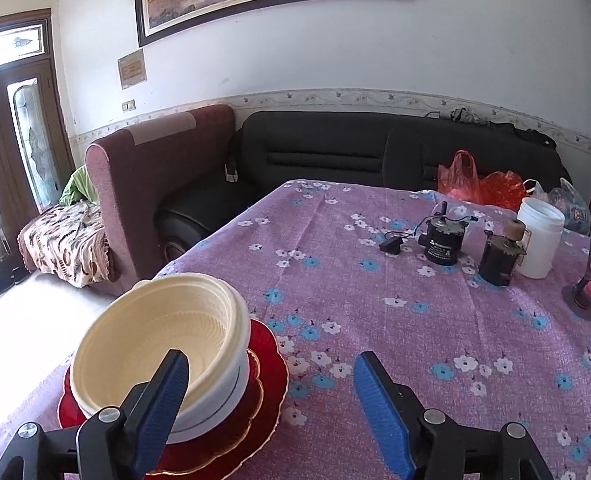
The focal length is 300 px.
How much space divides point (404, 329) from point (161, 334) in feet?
0.820

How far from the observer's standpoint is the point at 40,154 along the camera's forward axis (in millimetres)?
2143

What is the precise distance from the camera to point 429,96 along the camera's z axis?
141.6 centimetres

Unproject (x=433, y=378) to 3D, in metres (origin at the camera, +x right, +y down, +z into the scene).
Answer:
(0.138, 0.129, 0.249)

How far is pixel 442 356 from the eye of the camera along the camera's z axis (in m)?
0.271

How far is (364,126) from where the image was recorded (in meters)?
1.441

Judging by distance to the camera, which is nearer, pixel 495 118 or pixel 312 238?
pixel 312 238

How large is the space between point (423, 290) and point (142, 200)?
4.190ft

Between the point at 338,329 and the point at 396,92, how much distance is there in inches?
61.75

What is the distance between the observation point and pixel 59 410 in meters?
0.162

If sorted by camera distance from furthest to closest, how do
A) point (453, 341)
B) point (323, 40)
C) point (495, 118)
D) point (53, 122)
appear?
point (53, 122), point (323, 40), point (495, 118), point (453, 341)

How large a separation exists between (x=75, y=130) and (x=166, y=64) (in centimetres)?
151.1

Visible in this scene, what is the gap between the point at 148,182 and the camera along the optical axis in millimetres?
1272

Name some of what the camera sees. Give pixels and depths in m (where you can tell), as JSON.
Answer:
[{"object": "red plates", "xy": [236, 447], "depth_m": 0.171}, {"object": "purple floral cloth", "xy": [423, 329], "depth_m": 0.306}, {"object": "cream bowl", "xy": [157, 334], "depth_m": 0.239}, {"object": "white jar", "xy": [538, 243]}, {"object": "white bowl", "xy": [226, 408], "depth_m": 0.180}]

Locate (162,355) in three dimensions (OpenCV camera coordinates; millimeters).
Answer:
(-113, 96, 224)

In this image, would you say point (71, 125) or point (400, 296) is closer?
point (400, 296)

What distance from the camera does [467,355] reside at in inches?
10.48

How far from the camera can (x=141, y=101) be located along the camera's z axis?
2041 millimetres
